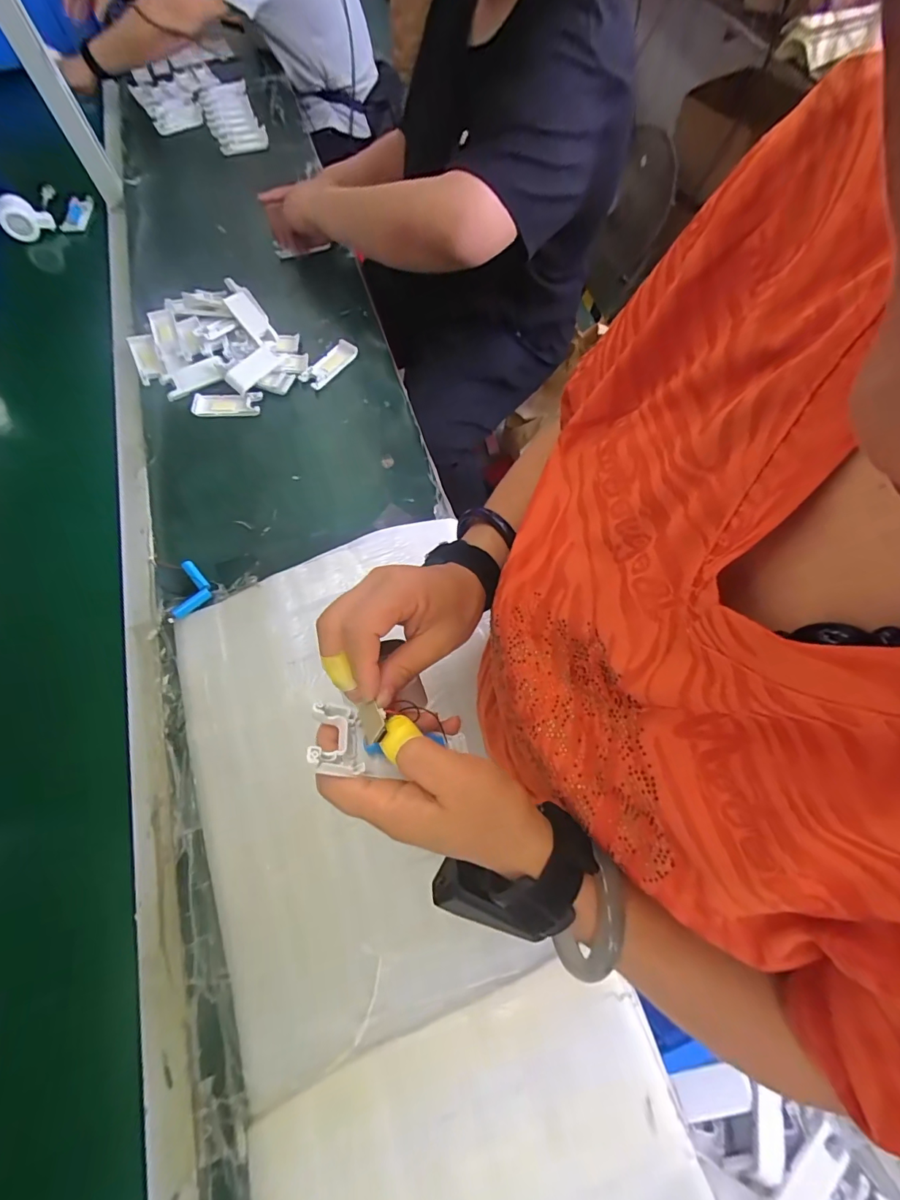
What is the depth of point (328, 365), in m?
0.745
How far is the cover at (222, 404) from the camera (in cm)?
72.3
